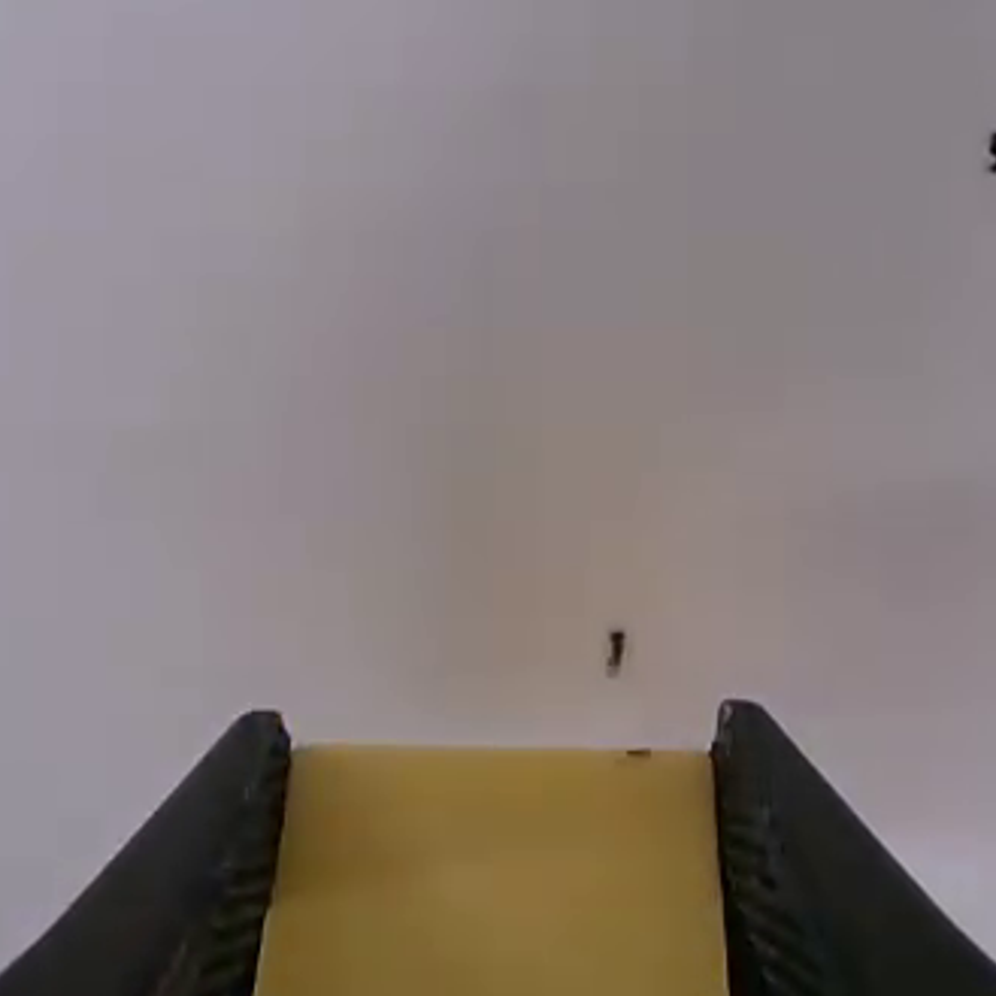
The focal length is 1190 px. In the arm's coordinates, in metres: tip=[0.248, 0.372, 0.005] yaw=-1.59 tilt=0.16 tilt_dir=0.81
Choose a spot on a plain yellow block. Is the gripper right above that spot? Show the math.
Plain yellow block: at (494, 888)
Where the gripper would land: (505, 775)
Gap right in the image ~ 0.001 m
Gap up in the image ~ 0.003 m
Image right, in the arm's axes = (cos(yaw), sin(yaw)) = (cos(-1.59), sin(-1.59)) = (-0.019, -1.000)
Image up, in the arm's axes = (-sin(yaw), cos(yaw)) = (1.000, -0.019)
Move = gap right * image right + gap up * image up = 0.001 * (-0.019, -1.000) + 0.003 * (1.000, -0.019) = (0.003, -0.001) m
Goal = tip + move = (0.248, 0.372) + (0.003, -0.001) = (0.251, 0.371) m
Length of the move = sqrt(0.003**2 + (-0.001)**2) = 0.003 m
Lined up (within 0.02 m)? 0.003 < 0.02, so yes
